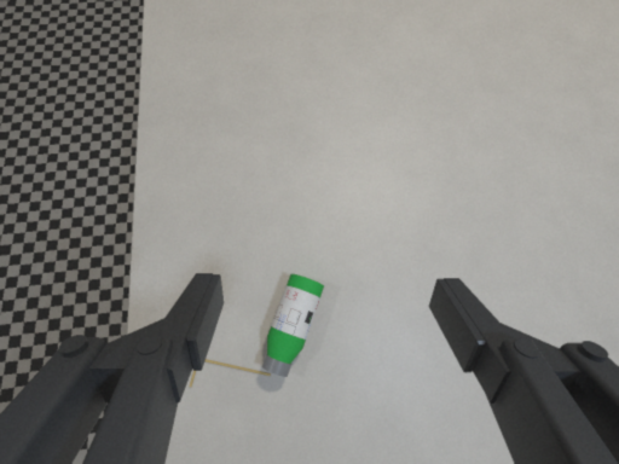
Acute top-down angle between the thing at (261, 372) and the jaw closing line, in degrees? 11 degrees
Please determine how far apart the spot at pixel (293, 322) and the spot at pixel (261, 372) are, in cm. 7.6 cm
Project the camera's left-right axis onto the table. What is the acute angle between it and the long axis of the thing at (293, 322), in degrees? 70 degrees
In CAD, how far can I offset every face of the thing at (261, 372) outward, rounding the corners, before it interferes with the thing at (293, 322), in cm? 0.8 cm
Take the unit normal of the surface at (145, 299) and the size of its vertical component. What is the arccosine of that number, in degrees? 0 degrees
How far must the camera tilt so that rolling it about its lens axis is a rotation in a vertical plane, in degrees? 73 degrees
